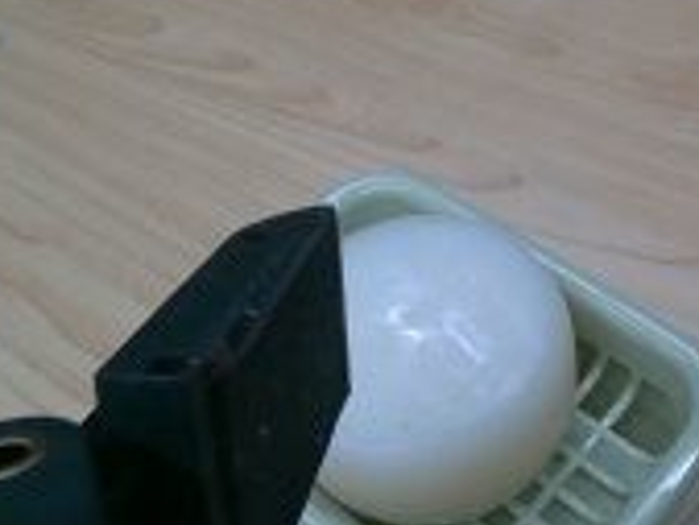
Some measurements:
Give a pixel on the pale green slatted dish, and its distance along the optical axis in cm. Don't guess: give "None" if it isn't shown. (655, 456), 19 cm
